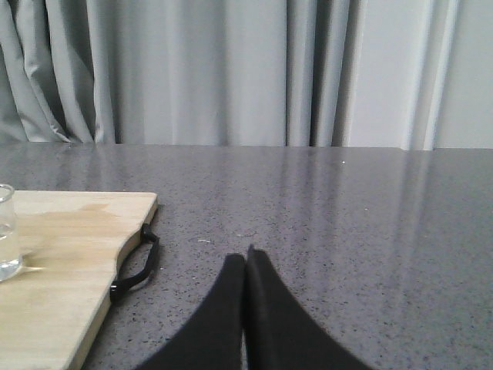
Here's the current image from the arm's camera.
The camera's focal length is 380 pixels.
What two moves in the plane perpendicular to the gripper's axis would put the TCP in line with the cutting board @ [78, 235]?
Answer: left 15.1 cm / down 9.8 cm
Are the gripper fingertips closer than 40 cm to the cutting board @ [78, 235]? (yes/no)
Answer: yes
